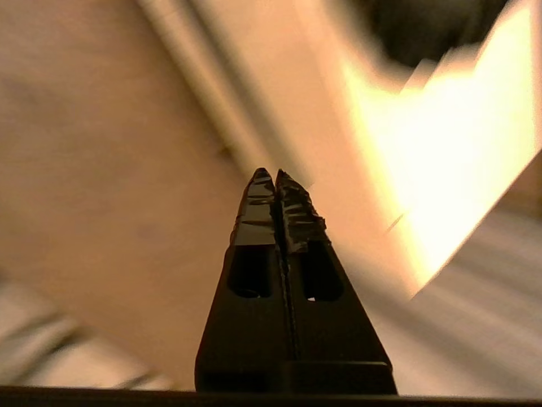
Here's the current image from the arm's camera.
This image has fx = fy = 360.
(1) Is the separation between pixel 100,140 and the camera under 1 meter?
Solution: Yep.
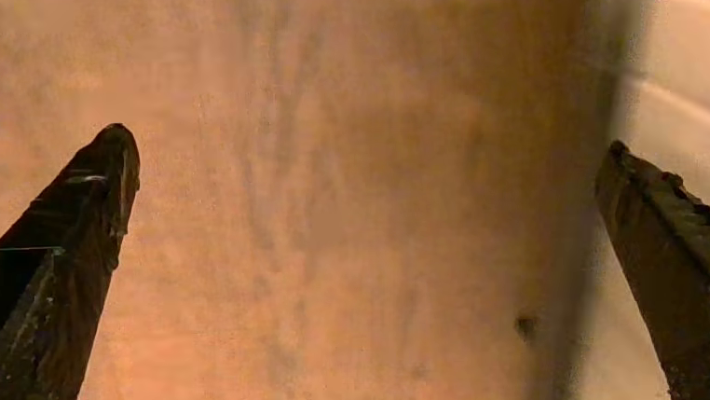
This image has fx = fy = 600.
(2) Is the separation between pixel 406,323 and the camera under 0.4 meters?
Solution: Nope.
